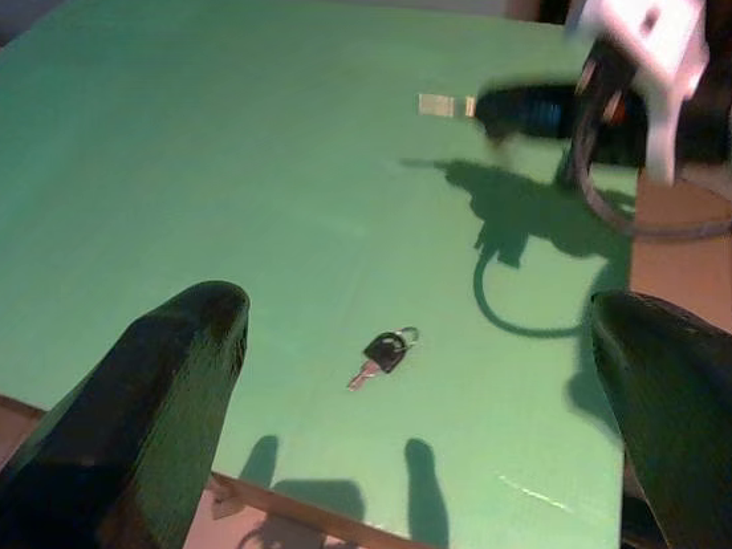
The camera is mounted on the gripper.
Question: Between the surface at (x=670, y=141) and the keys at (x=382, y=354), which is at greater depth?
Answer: The keys at (x=382, y=354) is further away.

